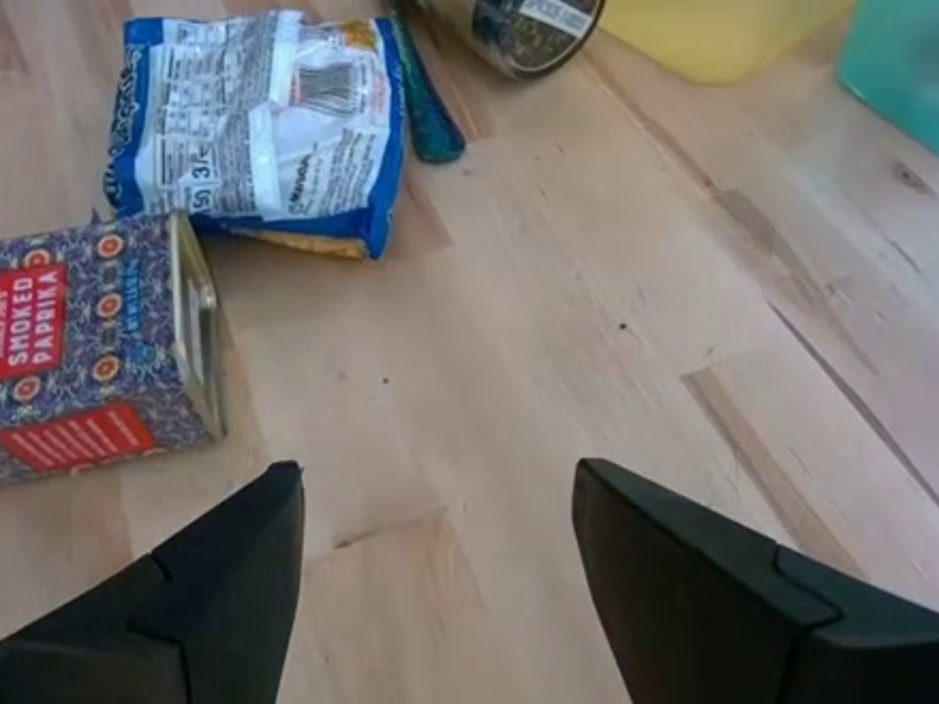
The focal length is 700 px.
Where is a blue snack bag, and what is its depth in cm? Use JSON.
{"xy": [259, 108], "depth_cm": 24.7}
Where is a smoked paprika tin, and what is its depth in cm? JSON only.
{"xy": [56, 371], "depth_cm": 18.7}
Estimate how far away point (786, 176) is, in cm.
26.6
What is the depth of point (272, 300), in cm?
24.8
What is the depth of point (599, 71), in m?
0.30
